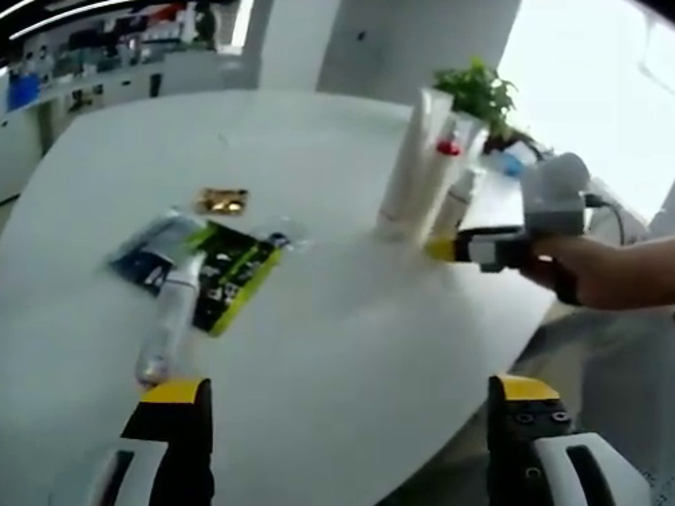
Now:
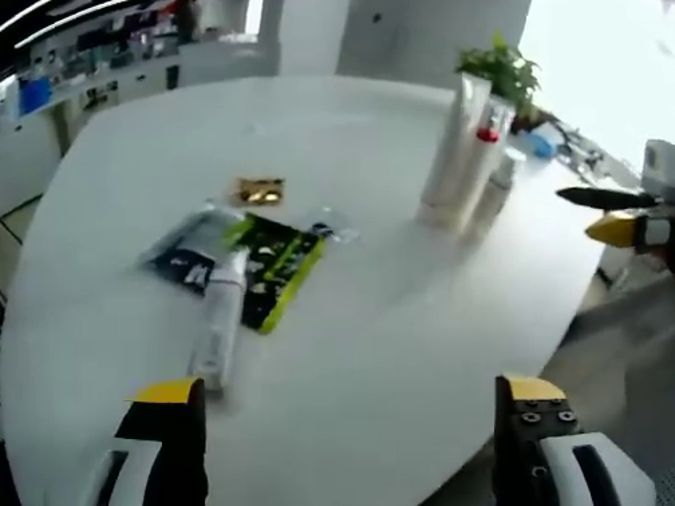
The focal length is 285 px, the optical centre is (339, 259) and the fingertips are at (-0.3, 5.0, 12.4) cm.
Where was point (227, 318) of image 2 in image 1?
[178, 318]
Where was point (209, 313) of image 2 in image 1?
[161, 313]
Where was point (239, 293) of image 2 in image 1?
[191, 295]
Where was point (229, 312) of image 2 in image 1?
[180, 312]
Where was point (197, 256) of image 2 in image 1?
[158, 259]
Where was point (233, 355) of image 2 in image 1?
[181, 353]
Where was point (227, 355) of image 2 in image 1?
[174, 353]
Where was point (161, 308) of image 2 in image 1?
[120, 308]
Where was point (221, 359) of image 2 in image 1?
[169, 356]
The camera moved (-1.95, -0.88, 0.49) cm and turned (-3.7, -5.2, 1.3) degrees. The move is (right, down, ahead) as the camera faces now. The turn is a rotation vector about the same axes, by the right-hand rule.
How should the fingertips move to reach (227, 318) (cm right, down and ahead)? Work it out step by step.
Match in image 1: (178, 318)
Lens distortion: too large to triangulate
Depth ≈ 18.0 cm
Right of the camera ≈ -7.6 cm
Down from the camera ≈ 4.0 cm
Offset = (right, down, depth) - fingertips = (-7.6, 4.0, 18.0) - (-0.3, 5.0, 12.4) = (-7.3, -1.0, 5.6) cm
Is that point where the fingertips would close? no
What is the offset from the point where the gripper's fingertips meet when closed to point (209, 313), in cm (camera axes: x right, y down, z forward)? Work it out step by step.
Match in image 1: (161, 313)
Lens distortion: too large to triangulate
Depth ≈ 17.8 cm
Right of the camera ≈ -8.9 cm
Down from the camera ≈ 3.7 cm
Offset = (right, down, depth) - fingertips = (-8.9, 3.7, 17.8) - (-0.3, 5.0, 12.4) = (-8.6, -1.3, 5.4) cm
Is that point where the fingertips would close? no
